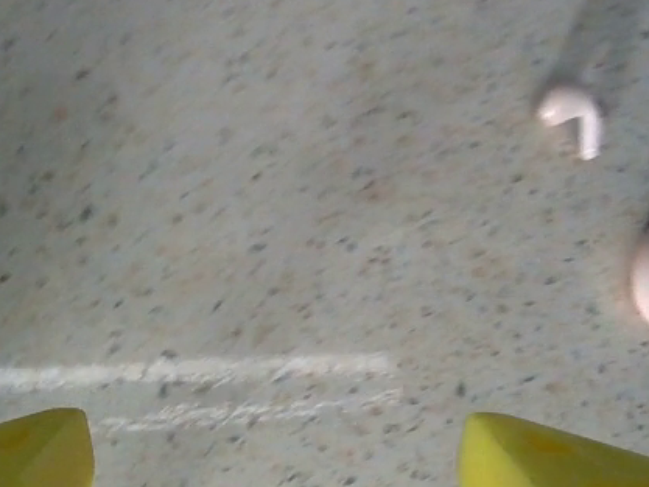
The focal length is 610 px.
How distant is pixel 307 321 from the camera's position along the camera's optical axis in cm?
18.2

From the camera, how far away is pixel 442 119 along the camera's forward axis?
18.8 centimetres

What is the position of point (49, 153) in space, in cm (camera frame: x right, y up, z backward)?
(-6.8, 2.2, -14.4)

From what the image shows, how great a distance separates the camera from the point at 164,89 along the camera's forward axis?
0.15 meters

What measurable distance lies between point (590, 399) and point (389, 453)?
0.08 meters

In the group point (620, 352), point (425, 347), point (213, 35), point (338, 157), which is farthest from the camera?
point (620, 352)

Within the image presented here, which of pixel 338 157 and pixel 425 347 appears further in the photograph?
pixel 425 347

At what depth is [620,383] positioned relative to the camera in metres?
0.24

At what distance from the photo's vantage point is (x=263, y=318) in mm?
176

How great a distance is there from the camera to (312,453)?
0.19 metres

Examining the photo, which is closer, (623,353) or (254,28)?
(254,28)

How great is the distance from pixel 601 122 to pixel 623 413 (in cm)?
11.2

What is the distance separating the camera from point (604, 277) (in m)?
0.23

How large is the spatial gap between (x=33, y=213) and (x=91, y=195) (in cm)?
1.5

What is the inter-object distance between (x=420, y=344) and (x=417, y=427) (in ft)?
0.09

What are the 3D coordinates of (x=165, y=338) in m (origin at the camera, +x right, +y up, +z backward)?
(-0.044, -0.026, -0.165)

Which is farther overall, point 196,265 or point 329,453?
point 329,453

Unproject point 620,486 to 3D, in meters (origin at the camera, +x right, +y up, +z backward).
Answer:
(0.032, -0.027, -0.071)

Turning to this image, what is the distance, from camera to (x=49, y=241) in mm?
148

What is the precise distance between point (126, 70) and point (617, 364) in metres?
0.20

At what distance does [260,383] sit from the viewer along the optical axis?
0.18m

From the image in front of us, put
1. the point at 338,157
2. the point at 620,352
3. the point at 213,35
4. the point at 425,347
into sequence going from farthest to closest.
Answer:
the point at 620,352 → the point at 425,347 → the point at 338,157 → the point at 213,35

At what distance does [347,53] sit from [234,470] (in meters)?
0.13
